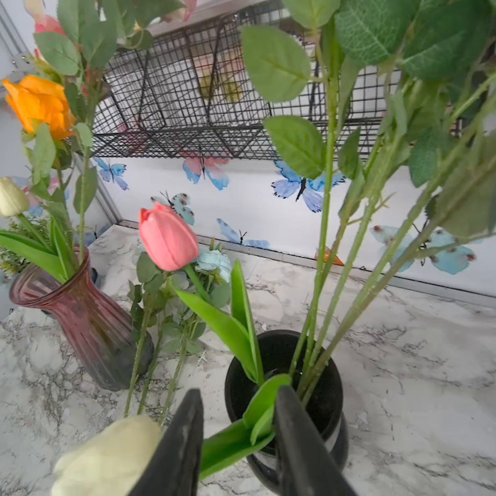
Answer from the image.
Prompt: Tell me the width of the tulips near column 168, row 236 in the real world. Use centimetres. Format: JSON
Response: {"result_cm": 3.3}

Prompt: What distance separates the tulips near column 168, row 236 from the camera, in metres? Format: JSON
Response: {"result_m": 0.183}

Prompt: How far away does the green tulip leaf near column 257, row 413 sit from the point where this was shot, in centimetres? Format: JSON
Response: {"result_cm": 16.0}

